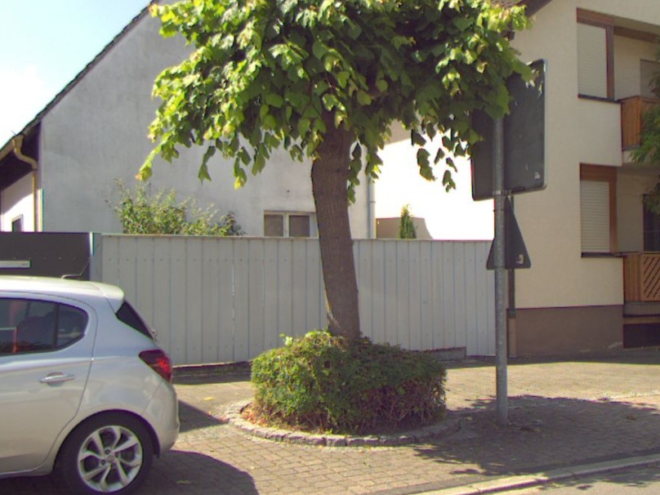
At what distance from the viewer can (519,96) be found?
825cm

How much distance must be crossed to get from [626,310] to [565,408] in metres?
7.27

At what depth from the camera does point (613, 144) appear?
15.3 metres

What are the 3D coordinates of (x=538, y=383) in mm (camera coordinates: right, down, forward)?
(2694, 1689, 10363)

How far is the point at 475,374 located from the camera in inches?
432

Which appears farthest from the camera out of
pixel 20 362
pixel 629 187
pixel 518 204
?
pixel 629 187

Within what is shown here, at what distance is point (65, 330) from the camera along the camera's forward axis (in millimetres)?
5674

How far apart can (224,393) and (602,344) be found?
27.2ft

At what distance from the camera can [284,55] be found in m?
6.57

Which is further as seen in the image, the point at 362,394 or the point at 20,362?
the point at 362,394

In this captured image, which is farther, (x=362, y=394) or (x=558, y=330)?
(x=558, y=330)

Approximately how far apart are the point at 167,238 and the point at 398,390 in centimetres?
443

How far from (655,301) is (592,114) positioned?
143 inches

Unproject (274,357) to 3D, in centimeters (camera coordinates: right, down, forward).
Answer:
(-56, 107, 811)

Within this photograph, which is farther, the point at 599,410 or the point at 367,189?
the point at 367,189

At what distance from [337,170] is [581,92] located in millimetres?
8117

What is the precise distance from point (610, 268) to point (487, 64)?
8.21 metres

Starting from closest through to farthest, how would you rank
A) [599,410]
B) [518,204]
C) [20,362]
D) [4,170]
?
[20,362]
[599,410]
[518,204]
[4,170]

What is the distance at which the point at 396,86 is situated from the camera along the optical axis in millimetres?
7844

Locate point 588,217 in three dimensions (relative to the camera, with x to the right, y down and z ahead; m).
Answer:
(4.82, -0.53, 14.98)

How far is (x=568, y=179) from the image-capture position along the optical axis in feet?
47.8

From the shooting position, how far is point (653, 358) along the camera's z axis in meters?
12.9

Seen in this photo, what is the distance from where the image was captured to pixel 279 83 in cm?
702
